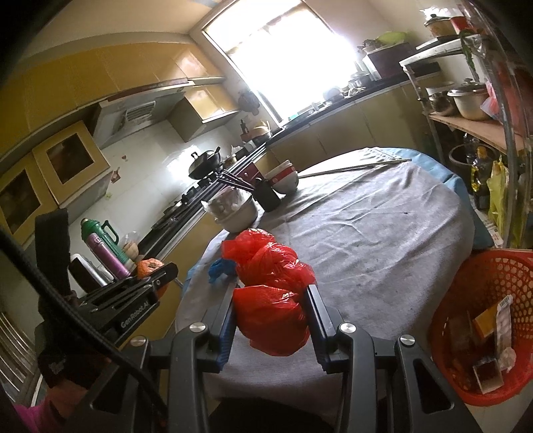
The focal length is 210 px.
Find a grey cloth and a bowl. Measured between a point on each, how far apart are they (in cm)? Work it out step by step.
Grey cloth: pixel (385, 238), depth ≈ 31.5 cm
Bowl: pixel (245, 215), depth ≈ 73.5 cm
Difference in the image plane ≈ 29.9 cm
Depth difference = 73.5 - 31.5 = 42.0 cm
Total distance = sqrt(difference in the image plane^2 + depth difference^2) = sqrt(29.9^2 + 42.0^2) = 51.6 cm
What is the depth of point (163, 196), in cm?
140.9
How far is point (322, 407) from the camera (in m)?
0.181
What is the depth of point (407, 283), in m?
0.223
